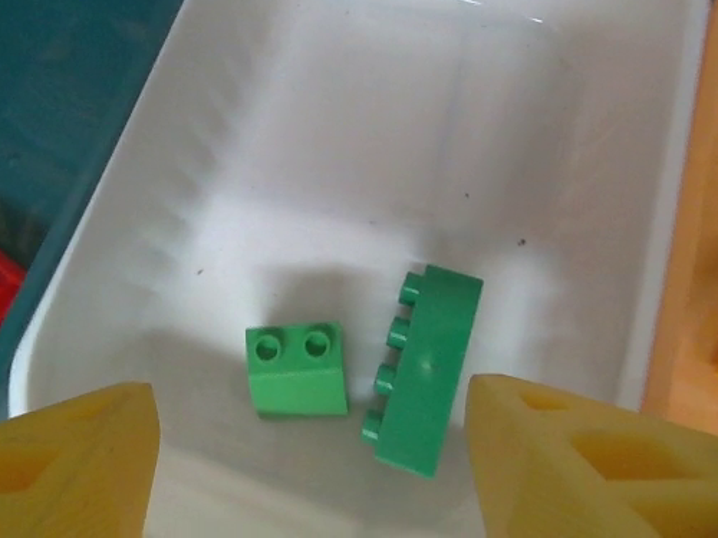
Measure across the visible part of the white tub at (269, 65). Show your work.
Physical span: about 16.0 cm
Edge pixels: (110, 162), (665, 254)
Span in the image = sqrt((665 - 110)^2 + (254 - 162)^2) = 563 px
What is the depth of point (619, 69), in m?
0.200
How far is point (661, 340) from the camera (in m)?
0.141
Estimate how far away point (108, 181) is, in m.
0.176
